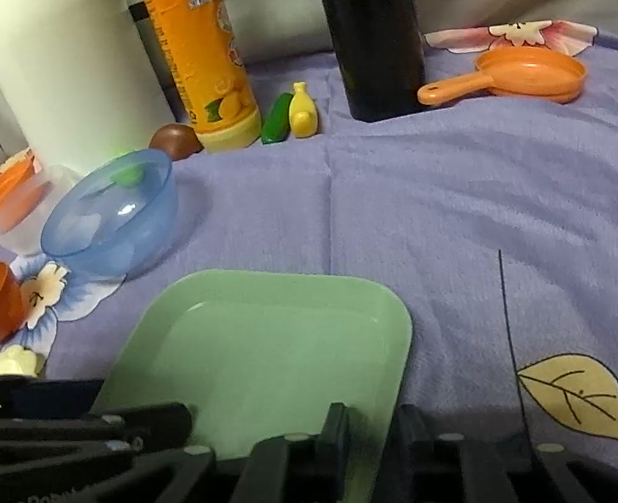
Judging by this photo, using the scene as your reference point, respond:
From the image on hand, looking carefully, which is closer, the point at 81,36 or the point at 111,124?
the point at 81,36

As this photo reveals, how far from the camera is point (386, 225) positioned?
9.72 inches

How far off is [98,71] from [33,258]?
0.17 meters

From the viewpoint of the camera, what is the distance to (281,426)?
0.16 metres

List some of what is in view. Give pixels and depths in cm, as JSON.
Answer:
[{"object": "green square plate", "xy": [264, 357], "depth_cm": 18.3}]

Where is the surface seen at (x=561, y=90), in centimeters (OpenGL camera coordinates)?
(18.3, 12.7, -29.0)

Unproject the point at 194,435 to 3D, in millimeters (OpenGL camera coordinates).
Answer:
(-47, -71, -166)

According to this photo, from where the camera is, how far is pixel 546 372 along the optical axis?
6.16 inches

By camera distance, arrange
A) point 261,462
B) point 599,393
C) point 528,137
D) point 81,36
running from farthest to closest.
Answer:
point 81,36
point 528,137
point 599,393
point 261,462

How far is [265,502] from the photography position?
66 millimetres

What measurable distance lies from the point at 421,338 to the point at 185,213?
0.20 m

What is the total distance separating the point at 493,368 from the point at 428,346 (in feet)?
0.10

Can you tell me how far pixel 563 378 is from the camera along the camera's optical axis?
0.497 feet

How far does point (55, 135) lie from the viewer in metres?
0.36

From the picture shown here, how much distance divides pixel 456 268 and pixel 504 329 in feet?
0.14

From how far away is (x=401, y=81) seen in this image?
1.036 feet

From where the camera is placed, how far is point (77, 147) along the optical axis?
36.9cm

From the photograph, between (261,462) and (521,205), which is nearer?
(261,462)
